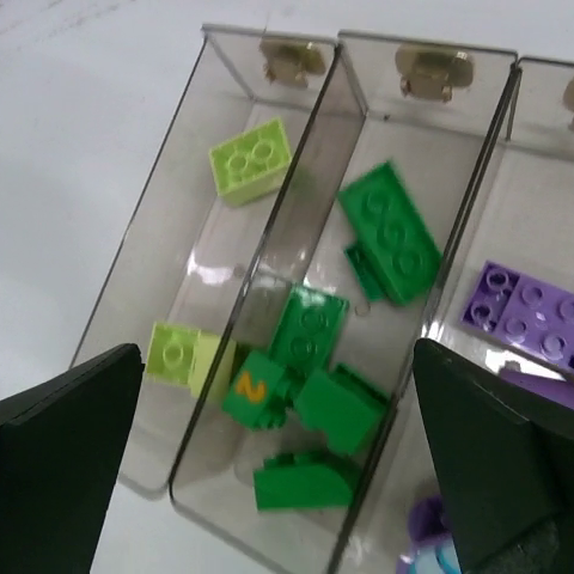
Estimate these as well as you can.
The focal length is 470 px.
Rotate this image 180 degrees: would the purple lego @ x=527, y=313 then appear higher than the small dark green lego @ x=305, y=481?
=> no
Suppose wrapping paper unrolled sideways across the frame reached the small dark green lego @ x=305, y=481 first and the purple lego @ x=527, y=313 second. Which edge, right or left, did it start at?
=> left
If the purple lego @ x=527, y=313 switched sides relative to the gripper, would it end up on the camera's right?
=> no
